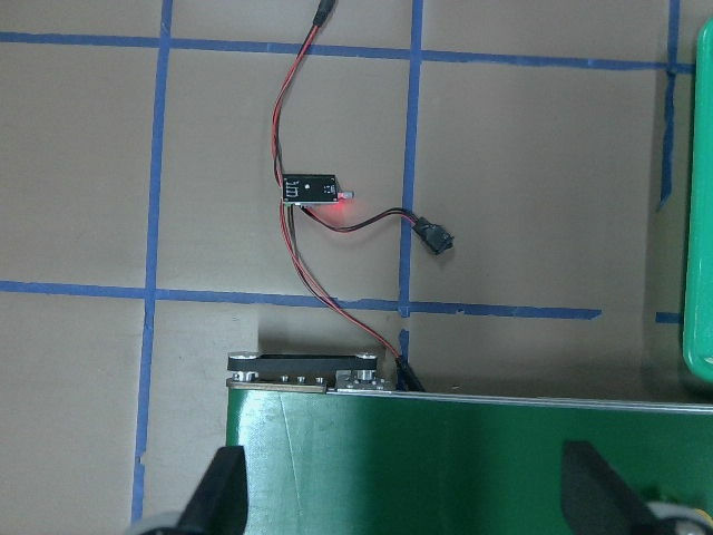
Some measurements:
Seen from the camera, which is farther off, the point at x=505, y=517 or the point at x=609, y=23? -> The point at x=609, y=23 is farther.
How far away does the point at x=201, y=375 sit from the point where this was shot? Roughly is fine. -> 0.49 m from the camera.
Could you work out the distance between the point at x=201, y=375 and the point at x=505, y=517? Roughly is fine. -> roughly 0.29 m
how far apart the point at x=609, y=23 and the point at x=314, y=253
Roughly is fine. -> About 0.36 m.
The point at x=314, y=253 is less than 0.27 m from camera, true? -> Nope
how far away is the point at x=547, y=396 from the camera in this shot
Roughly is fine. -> Its depth is about 0.49 m.
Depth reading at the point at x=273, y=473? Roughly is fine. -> That's 0.41 m.
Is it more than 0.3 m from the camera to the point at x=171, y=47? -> Yep
